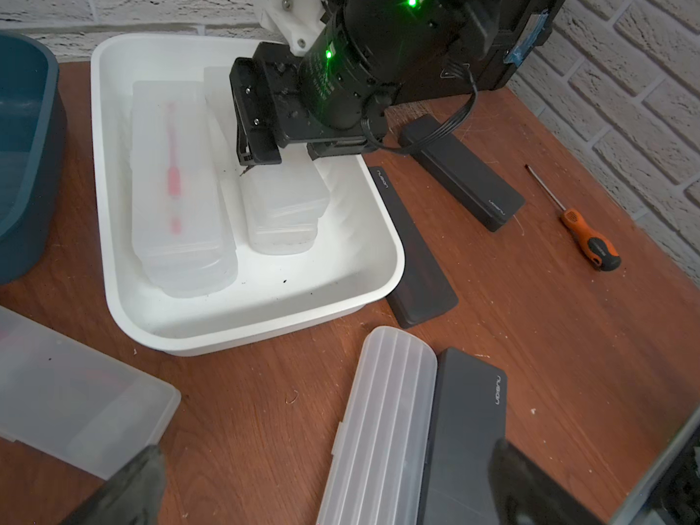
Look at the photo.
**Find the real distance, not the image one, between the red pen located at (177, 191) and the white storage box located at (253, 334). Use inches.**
6 in

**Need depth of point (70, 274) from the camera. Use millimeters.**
286 mm

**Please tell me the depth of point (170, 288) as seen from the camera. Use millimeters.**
288 mm

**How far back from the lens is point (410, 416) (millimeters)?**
304 mm

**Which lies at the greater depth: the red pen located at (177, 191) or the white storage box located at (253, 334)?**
the red pen

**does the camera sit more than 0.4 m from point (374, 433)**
no

